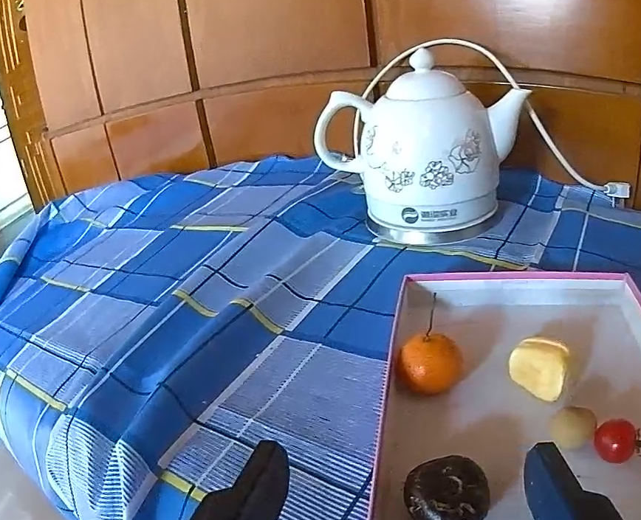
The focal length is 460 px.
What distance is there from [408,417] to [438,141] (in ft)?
0.888

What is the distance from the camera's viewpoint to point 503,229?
47.0cm

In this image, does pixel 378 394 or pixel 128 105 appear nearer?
pixel 378 394

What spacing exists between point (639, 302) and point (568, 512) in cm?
28.1

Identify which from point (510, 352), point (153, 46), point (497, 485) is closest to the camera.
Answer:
point (497, 485)

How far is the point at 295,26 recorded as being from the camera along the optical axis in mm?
662

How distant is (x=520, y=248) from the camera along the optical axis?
421 mm

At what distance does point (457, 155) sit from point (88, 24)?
0.993 meters

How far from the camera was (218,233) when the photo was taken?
0.592m

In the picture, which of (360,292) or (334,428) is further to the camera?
(360,292)

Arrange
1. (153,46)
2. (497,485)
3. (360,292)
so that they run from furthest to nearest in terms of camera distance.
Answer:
(153,46)
(360,292)
(497,485)

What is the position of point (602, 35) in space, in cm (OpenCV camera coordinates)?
(32.3, -29.5, 43.2)

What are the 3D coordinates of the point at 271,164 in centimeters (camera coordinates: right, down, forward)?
(-9.0, -16.9, 79.2)

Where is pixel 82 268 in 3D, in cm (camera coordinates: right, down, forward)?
(-35.7, -0.1, 61.3)

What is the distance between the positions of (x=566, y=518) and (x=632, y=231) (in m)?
0.472

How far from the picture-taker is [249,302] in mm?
395

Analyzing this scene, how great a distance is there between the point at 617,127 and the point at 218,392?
0.546 metres

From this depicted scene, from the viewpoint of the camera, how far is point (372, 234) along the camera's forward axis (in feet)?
1.654

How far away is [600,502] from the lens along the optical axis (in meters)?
0.071

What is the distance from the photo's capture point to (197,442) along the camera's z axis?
11.12 inches

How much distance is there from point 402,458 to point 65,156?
1.378 meters

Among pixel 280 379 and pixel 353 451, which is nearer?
pixel 353 451

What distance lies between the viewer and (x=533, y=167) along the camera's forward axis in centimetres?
56.9
